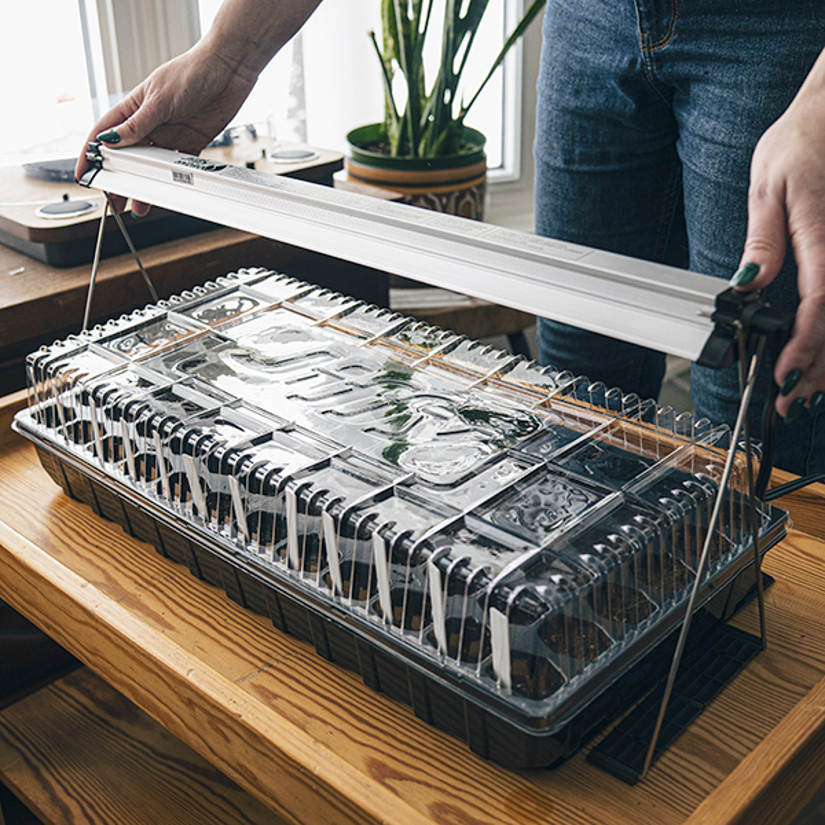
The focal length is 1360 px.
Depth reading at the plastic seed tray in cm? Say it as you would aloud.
Eighty-six centimetres
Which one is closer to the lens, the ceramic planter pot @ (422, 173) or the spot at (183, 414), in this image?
The spot at (183, 414)
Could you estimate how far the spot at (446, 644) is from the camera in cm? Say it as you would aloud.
Eighty-two centimetres
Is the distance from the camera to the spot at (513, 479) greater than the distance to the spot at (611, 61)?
No
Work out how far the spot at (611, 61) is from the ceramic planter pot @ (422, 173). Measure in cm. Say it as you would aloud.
Seventy-four centimetres
